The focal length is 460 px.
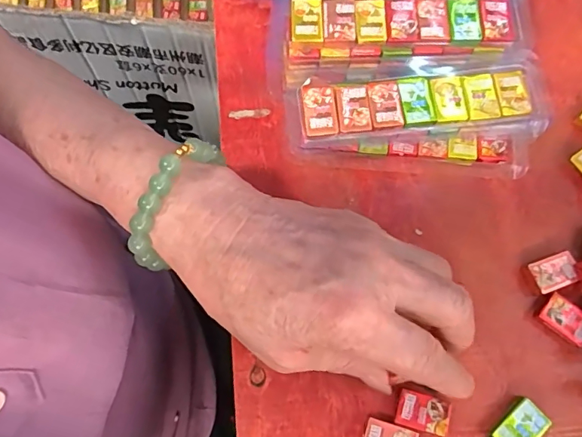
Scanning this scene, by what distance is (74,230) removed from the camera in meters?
0.248

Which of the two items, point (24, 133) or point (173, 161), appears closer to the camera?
point (173, 161)

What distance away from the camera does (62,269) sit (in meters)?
0.232

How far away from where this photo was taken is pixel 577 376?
236mm

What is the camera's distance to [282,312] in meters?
0.179

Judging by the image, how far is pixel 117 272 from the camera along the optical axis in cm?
26.7

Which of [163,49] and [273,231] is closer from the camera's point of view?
[273,231]

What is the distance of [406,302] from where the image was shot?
0.188 m

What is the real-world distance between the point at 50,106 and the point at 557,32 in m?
0.311

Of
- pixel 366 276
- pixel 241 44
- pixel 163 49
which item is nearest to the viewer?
pixel 366 276

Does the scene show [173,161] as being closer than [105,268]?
Yes

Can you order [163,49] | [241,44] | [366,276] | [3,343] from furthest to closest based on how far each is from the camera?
[163,49] → [241,44] → [3,343] → [366,276]

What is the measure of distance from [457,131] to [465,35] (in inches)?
2.00

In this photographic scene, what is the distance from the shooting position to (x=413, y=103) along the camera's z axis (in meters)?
0.238

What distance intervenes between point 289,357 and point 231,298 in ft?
0.118

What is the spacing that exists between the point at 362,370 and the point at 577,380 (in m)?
0.116

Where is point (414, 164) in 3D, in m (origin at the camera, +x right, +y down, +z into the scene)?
(0.071, -0.031, 0.262)

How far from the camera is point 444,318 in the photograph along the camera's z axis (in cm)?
19.3

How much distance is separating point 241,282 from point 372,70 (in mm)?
144

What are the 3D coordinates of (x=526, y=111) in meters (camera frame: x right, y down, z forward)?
(0.124, -0.056, 0.239)

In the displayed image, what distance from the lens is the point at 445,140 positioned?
0.260 m

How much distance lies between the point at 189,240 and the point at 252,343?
0.168 ft

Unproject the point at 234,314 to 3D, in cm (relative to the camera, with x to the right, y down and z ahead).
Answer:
(-2.3, 3.9, 18.8)
